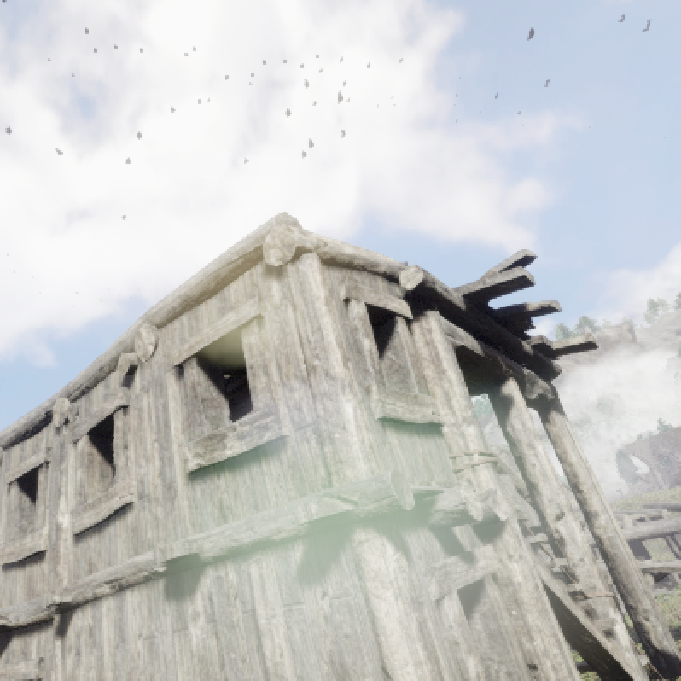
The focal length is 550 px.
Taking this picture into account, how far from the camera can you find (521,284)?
725cm

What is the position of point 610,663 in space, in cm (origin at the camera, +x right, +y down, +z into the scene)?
(304, 371, 647)

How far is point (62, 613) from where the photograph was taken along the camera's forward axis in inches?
238

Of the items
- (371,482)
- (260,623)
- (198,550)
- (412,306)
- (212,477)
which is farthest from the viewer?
(412,306)

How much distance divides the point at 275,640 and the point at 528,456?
487 centimetres

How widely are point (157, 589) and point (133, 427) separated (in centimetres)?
190

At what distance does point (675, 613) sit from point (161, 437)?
16480mm

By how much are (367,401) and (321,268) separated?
4.48ft

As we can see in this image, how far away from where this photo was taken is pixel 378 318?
20.6 ft

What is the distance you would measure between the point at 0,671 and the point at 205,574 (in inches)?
164

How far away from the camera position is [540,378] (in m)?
9.66

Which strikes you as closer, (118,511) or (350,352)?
(350,352)

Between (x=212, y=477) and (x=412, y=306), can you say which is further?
(x=412, y=306)

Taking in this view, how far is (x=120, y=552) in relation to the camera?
5.75m

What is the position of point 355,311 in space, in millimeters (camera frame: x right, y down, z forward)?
(127, -274, 5558)

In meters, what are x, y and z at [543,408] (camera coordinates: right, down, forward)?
(3.47, 1.23, 9.99)

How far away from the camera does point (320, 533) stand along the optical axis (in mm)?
4240

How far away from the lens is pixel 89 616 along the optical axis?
572 centimetres

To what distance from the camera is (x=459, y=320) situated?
7.54 metres

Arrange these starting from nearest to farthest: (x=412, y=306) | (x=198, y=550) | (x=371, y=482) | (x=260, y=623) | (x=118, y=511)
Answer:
(x=371, y=482) < (x=260, y=623) < (x=198, y=550) < (x=118, y=511) < (x=412, y=306)

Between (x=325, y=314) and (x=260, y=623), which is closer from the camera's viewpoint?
(x=260, y=623)

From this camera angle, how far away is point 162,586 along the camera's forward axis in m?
5.13

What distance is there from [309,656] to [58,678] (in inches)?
149
